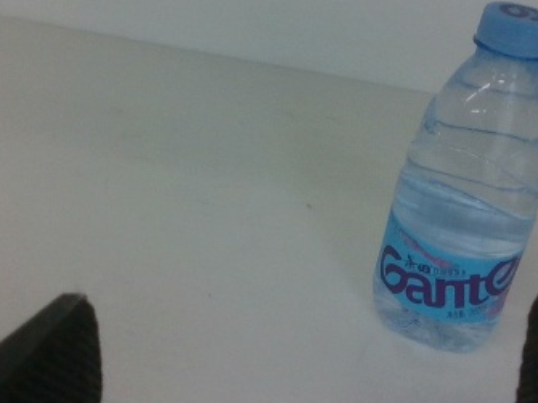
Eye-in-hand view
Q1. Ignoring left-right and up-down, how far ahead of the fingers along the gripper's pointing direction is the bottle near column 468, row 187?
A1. 19.0 centimetres.

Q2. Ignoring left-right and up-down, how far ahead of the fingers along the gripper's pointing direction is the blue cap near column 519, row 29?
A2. 18.8 centimetres.

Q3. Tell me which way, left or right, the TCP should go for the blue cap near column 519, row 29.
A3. Right.

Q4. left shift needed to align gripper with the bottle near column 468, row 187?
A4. No.

